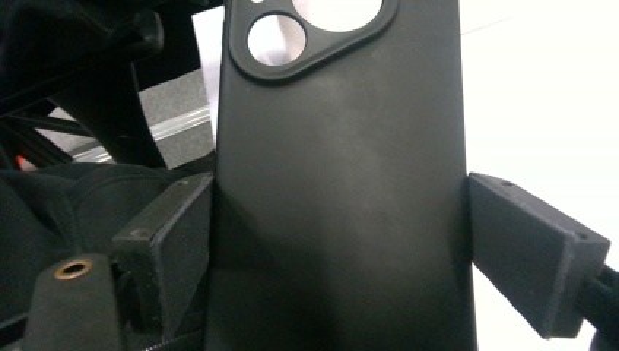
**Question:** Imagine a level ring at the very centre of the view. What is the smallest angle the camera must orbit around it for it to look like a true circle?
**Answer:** about 36 degrees

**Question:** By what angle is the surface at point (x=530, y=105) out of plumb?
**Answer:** about 90 degrees

